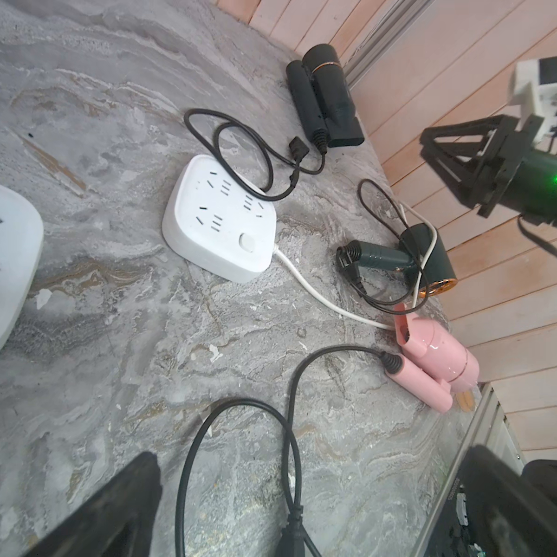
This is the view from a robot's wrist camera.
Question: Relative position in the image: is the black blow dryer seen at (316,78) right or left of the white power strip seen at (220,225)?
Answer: Right.

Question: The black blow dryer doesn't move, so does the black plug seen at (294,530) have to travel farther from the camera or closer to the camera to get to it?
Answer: Farther.

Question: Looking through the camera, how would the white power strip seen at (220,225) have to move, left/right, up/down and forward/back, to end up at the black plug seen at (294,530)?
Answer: 6.6 cm to the right / 21.7 cm down / 3.8 cm back.

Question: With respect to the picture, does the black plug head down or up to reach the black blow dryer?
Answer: Up.

